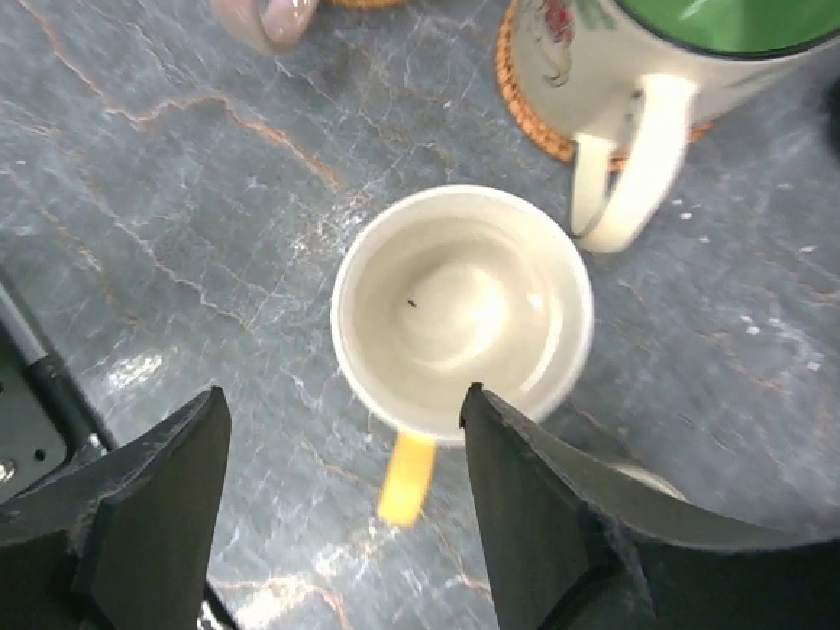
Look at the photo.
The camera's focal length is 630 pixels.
In a mirror-image copy of this photo, is the yellow mug @ 461,297 to the left or right of the green mug @ 639,55?
Answer: right
Camera's view: is leftward or rightward the way to push the green mug @ 639,55 so it ends up touching the yellow mug @ 461,297?
Answer: leftward
Left or right: which direction should I push the orange coaster @ 549,141 to close its gap with the photo's centre line?
Answer: left
Using a camera frame where z increases straight out from the lens, is the z value of the yellow mug @ 461,297 larger than that of the green mug @ 639,55?
Answer: yes
Suppose the wrist-camera picture is spun 180 degrees. Of the green mug @ 639,55 or the yellow mug @ 461,297, which ends up closer to the image's top?
Answer: the yellow mug
Suppose a leash fixed at the camera lets a toy go as far as the green mug @ 639,55 at most. Could the toy get to the yellow mug @ 461,297?
Answer: no
